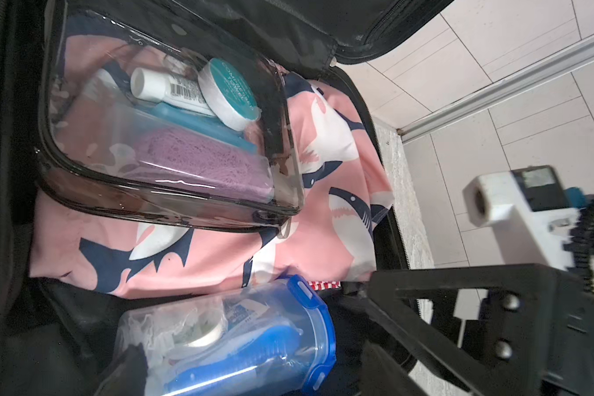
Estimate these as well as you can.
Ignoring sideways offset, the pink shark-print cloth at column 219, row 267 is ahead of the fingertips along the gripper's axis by 11 centimeters.
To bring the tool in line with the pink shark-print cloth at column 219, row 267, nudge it left.
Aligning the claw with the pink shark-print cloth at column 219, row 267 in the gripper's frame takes 2 centimeters left and 6 centimeters down.
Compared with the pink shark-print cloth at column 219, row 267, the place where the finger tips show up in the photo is lower.
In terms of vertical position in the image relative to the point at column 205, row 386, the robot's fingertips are further up.
